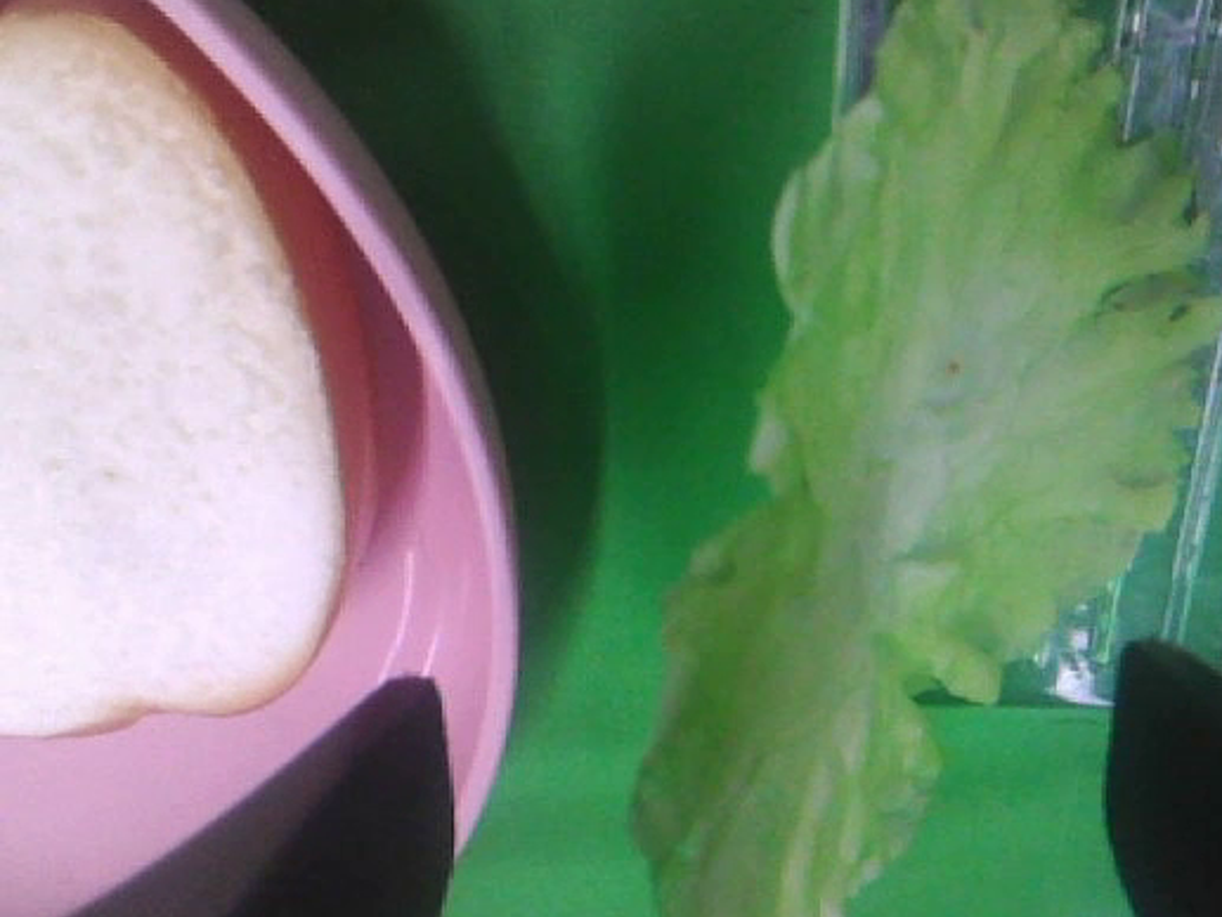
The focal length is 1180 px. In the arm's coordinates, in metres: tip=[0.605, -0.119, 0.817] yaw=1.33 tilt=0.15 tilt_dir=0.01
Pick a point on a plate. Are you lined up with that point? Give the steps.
Plate: at (98, 807)
Spot straight below the gripper: (758, 747)
Offset right in the picture ≈ -0.106 m
Offset up in the picture ≈ -0.067 m
Picture right, in the arm's axes = (cos(yaw), sin(yaw)) = (cos(1.33), sin(1.33)) = (0.238, 0.971)
Picture up, in the arm's axes = (-sin(yaw), cos(yaw)) = (-0.971, 0.238)
Move = offset right * picture right + offset up * picture up = -0.106 * (0.238, 0.971) + (-0.067) * (-0.971, 0.238) = (0.040, -0.119) m
Goal = tip + move = (0.605, -0.119) + (0.040, -0.119) = (0.645, -0.238) m
Length of the move = sqrt(0.040^2 + (-0.119)^2) = 0.126 m
Lined up (within 0.02 m)? 0.126 >= 0.02, so no
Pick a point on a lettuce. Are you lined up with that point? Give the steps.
Lettuce: at (970, 457)
Spot straight below the gripper: (758, 747)
Offset right in the picture ≈ 0.030 m
Offset up in the picture ≈ 0.007 m
Picture right, in the arm's axes = (cos(yaw), sin(yaw)) = (cos(1.33), sin(1.33)) = (0.238, 0.971)
Picture up, in the arm's axes = (-sin(yaw), cos(yaw)) = (-0.971, 0.238)
Move = offset right * picture right + offset up * picture up = 0.030 * (0.238, 0.971) + 0.007 * (-0.971, 0.238) = (0.000, 0.031) m
Goal = tip + move = (0.605, -0.119) + (0.000, 0.031) = (0.605, -0.088) m
Length of the move = sqrt(0.000^2 + 0.031^2) = 0.031 m
Lined up (within 0.02 m)? 0.031 >= 0.02, so no
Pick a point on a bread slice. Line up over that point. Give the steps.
Bread slice: at (171, 459)
Spot straight below the gripper: (758, 747)
Offset right in the picture ≈ -0.072 m
Offset up in the picture ≈ 0.009 m
Picture right, in the arm's axes = (cos(yaw), sin(yaw)) = (cos(1.33), sin(1.33)) = (0.238, 0.971)
Picture up, in the arm's axes = (-sin(yaw), cos(yaw)) = (-0.971, 0.238)
Move = offset right * picture right + offset up * picture up = -0.072 * (0.238, 0.971) + 0.009 * (-0.971, 0.238) = (-0.026, -0.068) m
Goal = tip + move = (0.605, -0.119) + (-0.026, -0.068) = (0.579, -0.187) m
Length of the move = sqrt((-0.026)^2 + (-0.068)^2) = 0.073 m
Lined up to begin with (within 0.02 m)? 0.073 >= 0.02, so no
